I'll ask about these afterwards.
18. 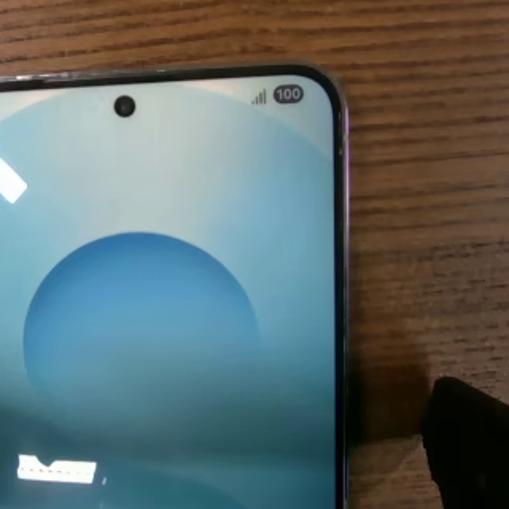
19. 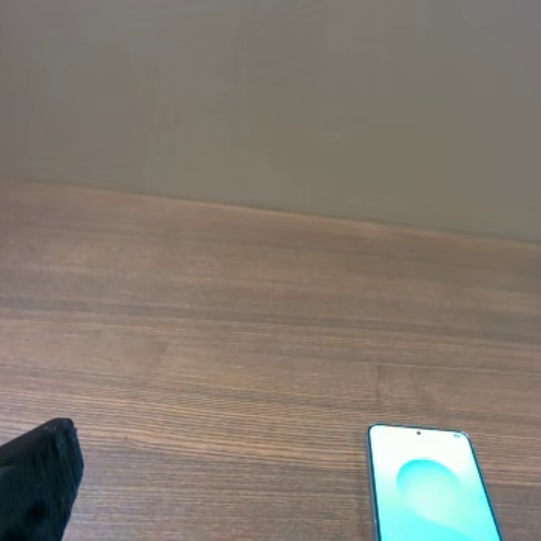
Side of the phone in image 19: right.
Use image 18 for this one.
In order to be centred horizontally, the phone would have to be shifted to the right.
